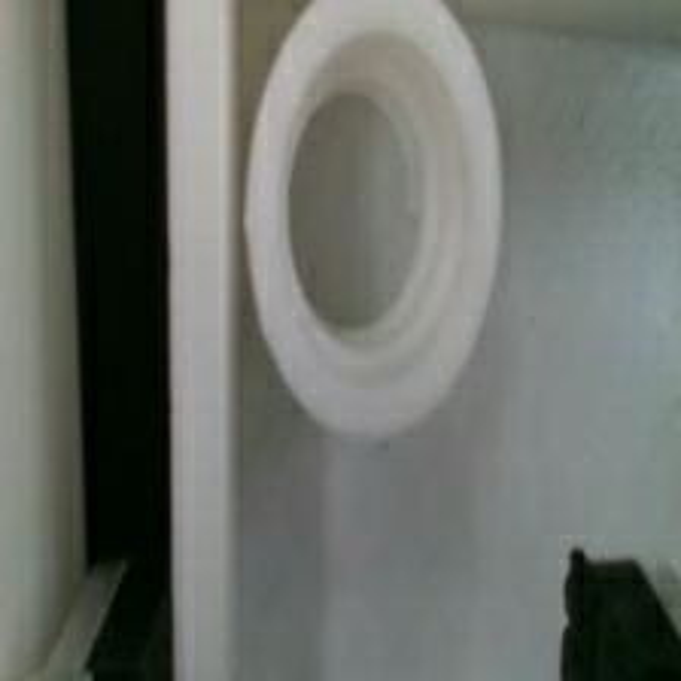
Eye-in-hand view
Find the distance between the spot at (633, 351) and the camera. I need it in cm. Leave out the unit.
10.1
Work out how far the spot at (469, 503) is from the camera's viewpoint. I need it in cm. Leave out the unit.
9.9
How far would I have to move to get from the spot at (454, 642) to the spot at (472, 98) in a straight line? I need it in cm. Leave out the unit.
6.4
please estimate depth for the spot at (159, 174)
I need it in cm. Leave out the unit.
7.5
